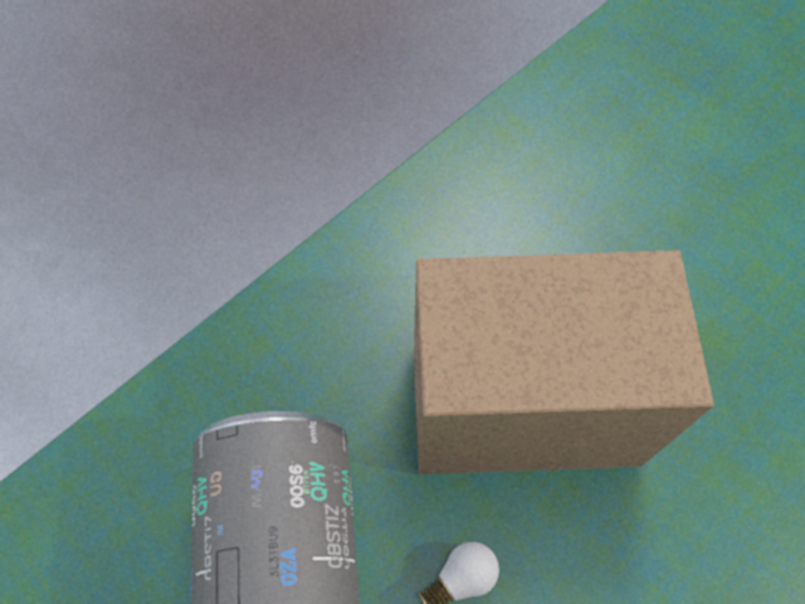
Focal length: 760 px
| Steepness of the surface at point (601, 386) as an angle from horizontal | 0 deg |
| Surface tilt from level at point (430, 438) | 90 deg |
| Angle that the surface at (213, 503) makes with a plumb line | 54 deg |
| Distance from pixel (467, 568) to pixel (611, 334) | 12 cm |
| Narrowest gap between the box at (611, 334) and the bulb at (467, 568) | 3 cm |
